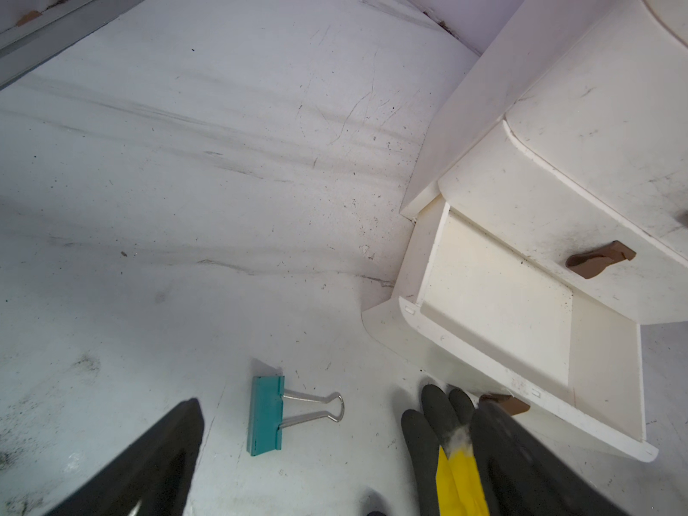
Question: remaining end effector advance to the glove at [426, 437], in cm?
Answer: 8.5 centimetres.

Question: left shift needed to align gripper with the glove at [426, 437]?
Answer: No.

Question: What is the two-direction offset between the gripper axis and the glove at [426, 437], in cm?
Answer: 6.9 centimetres right, 14.4 centimetres down.

